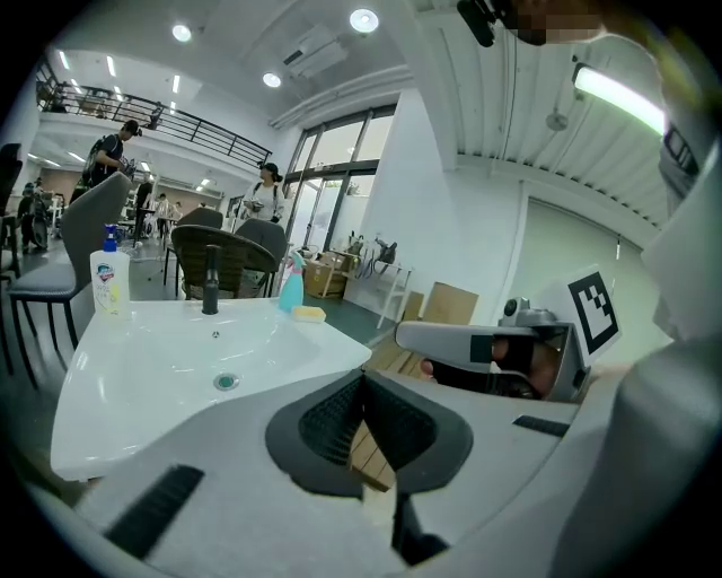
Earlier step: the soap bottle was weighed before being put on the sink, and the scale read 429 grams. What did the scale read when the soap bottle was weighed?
429 grams
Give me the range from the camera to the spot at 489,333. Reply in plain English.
Close to 0.10 m.
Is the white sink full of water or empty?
The white sink is empty.
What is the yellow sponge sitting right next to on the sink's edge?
The teal spray bottle
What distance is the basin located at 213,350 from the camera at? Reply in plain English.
It's roughly 0.32 m from the lens.
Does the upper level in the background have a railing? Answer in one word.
Yes
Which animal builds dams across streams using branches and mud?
The beaver
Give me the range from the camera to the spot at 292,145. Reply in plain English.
Depth: 4.17 m.
